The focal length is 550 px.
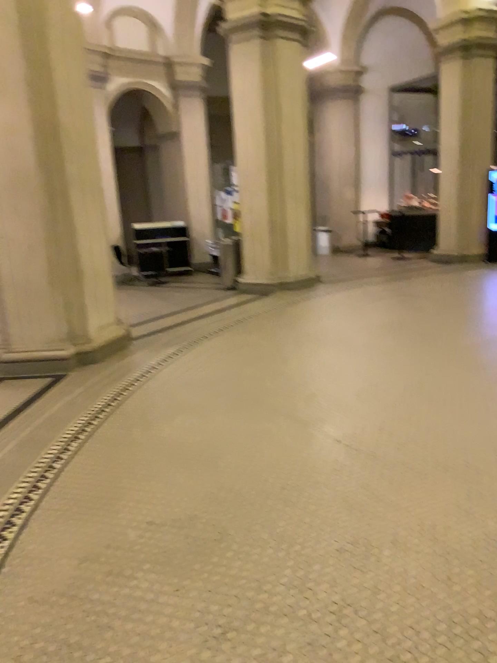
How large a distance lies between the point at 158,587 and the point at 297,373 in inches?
101

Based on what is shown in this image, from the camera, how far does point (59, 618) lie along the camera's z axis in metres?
2.10

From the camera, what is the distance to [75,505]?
9.47 ft

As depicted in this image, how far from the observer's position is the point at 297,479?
3.00 metres

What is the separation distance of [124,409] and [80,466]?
0.86m

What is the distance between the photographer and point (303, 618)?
6.70 feet

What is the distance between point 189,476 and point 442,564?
1.42 metres

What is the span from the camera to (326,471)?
3.06m

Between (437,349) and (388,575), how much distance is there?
118 inches

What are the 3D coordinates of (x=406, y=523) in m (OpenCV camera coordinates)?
(0.74, 0.92, 2.54)

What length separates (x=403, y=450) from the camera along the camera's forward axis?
3.25m

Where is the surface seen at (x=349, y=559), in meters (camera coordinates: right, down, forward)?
(0.43, 0.99, 2.32)

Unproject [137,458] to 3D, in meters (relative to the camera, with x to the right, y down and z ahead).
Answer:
(-0.67, 0.82, 3.37)

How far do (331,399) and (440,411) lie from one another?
77 cm

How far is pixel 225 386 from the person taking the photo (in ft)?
14.7

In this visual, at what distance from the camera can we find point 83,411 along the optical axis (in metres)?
4.16

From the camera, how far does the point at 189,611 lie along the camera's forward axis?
6.90 ft

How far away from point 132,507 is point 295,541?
2.90 ft
